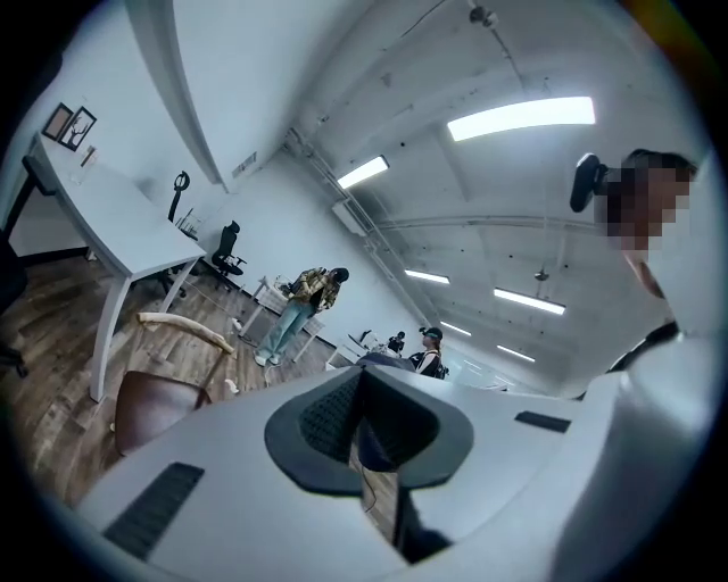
How far away from the viewer does the point at x=283, y=258 sit?
Answer:
About 11.9 ft.
Could you figure out which of the point at x=473, y=301 and the point at x=258, y=272 is farther away?
Answer:
The point at x=473, y=301.
Q: distance between the point at x=473, y=301 and the point at x=510, y=331?
Answer:
About 5.8 ft.
